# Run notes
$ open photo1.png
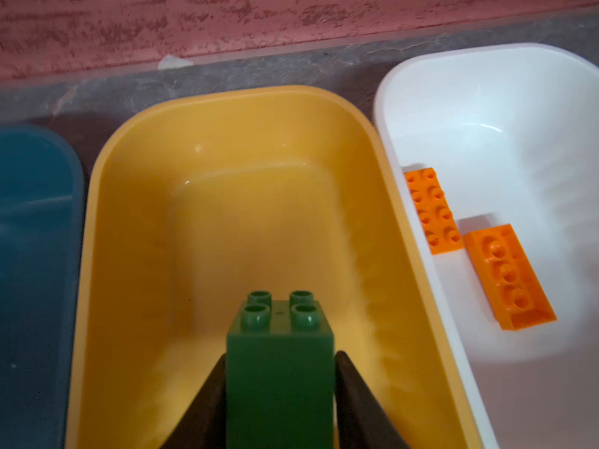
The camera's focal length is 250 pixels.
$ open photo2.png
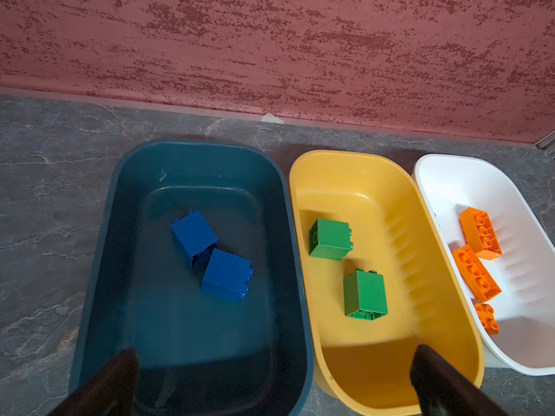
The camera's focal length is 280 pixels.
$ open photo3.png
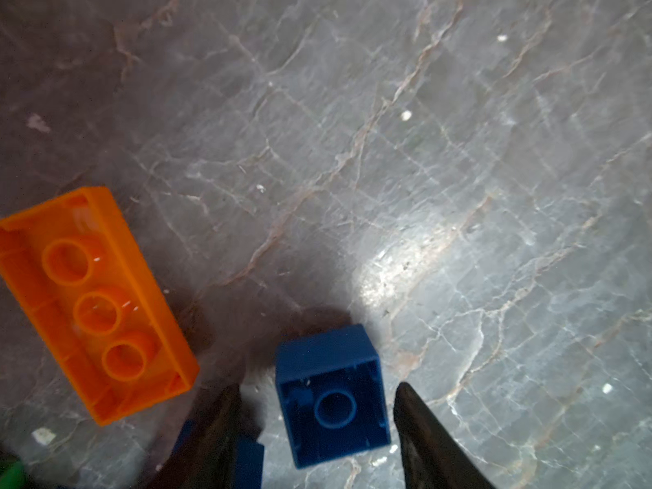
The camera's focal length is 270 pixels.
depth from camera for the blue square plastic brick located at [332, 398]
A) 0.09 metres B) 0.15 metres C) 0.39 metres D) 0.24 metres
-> A
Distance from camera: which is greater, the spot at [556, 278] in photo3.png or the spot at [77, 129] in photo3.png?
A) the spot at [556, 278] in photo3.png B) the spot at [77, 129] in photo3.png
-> A
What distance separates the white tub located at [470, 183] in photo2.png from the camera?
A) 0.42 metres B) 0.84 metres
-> A
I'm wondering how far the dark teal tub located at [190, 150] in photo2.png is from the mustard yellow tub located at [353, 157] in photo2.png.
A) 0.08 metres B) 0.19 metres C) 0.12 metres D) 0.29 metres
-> B
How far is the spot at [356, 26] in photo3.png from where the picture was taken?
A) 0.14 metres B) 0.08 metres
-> B
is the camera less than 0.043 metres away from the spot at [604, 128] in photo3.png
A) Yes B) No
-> B
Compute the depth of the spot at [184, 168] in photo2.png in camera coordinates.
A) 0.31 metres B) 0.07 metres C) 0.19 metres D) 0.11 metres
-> A
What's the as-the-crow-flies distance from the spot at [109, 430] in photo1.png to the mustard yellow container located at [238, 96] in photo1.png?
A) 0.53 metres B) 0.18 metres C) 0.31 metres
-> B
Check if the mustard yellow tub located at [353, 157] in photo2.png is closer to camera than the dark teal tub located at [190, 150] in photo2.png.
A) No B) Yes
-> A
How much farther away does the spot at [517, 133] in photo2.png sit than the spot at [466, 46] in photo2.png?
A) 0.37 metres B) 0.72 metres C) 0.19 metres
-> C
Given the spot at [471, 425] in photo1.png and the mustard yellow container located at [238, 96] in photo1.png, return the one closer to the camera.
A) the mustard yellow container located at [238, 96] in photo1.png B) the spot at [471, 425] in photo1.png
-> B
